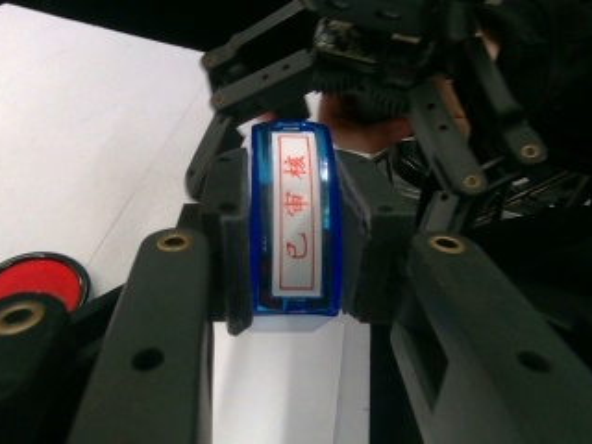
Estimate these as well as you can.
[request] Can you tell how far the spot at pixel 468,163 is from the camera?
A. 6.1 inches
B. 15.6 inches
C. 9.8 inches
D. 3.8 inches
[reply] A.
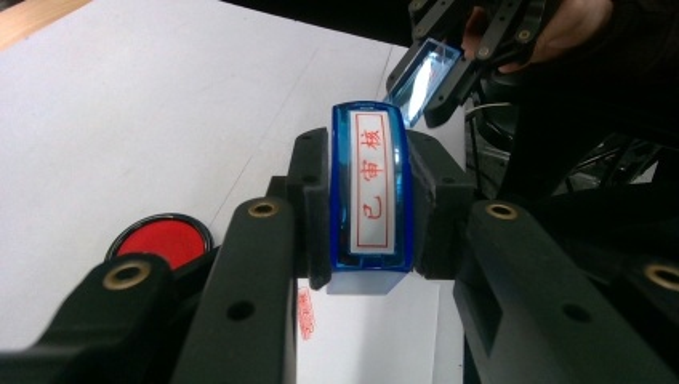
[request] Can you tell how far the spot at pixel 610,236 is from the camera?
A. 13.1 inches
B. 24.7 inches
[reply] A.
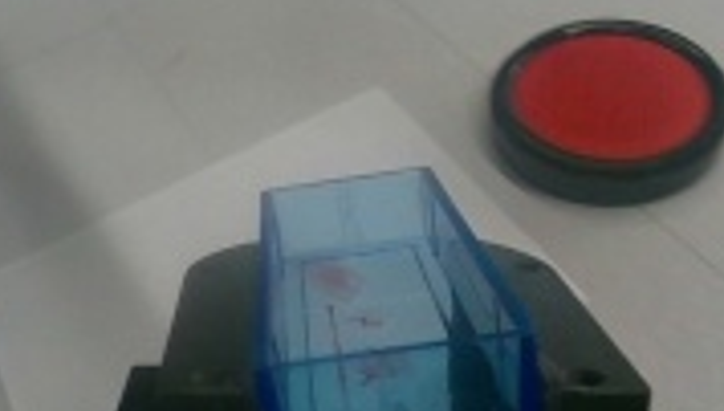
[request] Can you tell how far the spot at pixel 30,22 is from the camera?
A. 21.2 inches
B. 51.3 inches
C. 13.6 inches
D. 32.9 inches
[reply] C.
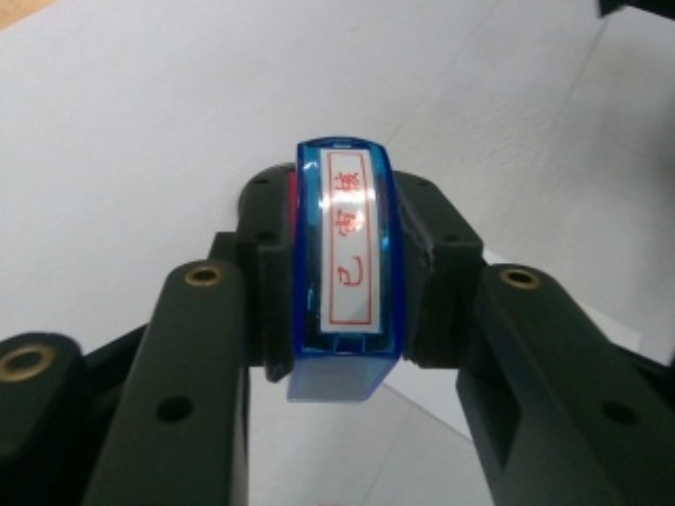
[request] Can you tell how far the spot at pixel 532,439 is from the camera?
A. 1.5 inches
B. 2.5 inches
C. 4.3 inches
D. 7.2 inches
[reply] B.
